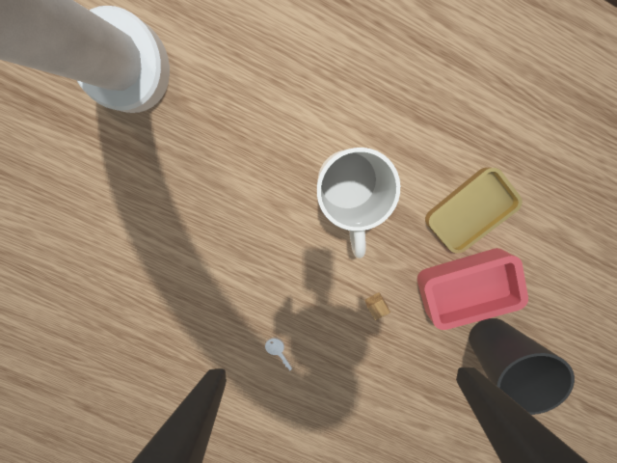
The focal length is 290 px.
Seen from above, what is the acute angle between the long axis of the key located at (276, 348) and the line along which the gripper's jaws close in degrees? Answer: 45
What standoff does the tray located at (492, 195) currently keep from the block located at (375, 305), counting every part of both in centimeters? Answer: 9
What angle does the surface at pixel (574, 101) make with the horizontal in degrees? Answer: 0
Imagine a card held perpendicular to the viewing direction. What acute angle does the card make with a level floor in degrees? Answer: 15
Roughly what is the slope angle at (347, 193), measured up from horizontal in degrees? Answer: 0
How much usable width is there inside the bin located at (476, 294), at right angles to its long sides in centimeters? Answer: 5
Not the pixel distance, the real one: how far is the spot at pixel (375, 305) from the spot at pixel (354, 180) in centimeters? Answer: 14
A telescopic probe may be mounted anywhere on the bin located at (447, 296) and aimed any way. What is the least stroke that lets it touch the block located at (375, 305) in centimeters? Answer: 4
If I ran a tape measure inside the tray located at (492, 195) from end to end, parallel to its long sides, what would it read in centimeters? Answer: 8
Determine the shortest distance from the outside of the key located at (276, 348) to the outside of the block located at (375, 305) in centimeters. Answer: 12
